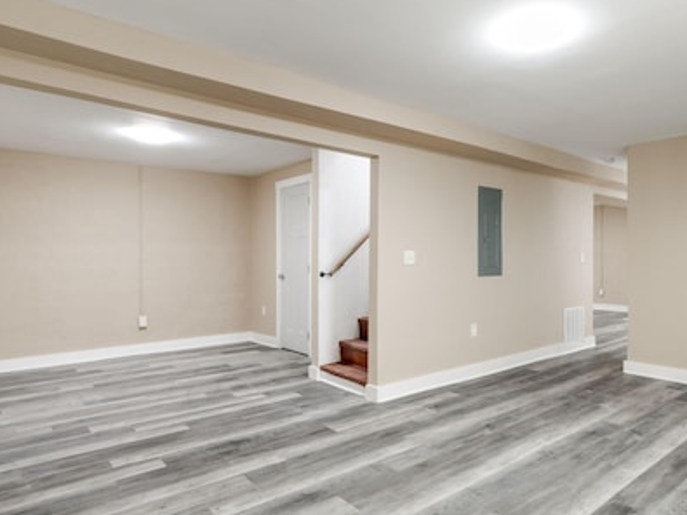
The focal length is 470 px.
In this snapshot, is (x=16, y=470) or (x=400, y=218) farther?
(x=400, y=218)

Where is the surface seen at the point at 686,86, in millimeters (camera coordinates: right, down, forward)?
(2381, -1192, 2964)

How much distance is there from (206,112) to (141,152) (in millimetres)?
2860

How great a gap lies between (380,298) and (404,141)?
141cm

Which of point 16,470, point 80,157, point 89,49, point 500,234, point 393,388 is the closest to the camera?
point 89,49

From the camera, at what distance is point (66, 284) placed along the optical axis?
239 inches

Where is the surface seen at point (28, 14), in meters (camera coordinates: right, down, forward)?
(-1.42, -1.12, 2.45)

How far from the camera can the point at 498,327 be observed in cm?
501

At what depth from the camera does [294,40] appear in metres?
2.75

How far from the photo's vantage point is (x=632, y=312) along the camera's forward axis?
4.54 metres

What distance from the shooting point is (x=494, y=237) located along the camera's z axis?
4.96 metres

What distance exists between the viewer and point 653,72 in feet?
9.14

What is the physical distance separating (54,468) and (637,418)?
3.92 meters

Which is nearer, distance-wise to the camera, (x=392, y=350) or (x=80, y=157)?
(x=392, y=350)

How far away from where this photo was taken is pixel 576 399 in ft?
12.6

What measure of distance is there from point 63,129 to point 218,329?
3.25 metres

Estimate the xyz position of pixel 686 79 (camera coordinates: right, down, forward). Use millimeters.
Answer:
(2289, -1193, 2849)

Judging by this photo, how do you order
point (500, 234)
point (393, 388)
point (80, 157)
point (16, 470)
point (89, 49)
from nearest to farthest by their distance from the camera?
1. point (89, 49)
2. point (16, 470)
3. point (393, 388)
4. point (500, 234)
5. point (80, 157)

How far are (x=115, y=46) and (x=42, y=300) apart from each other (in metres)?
4.24

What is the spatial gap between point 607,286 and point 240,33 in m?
9.77

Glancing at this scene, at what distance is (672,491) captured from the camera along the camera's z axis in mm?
2243

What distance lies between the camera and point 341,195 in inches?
202

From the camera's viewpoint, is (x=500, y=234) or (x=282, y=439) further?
(x=500, y=234)
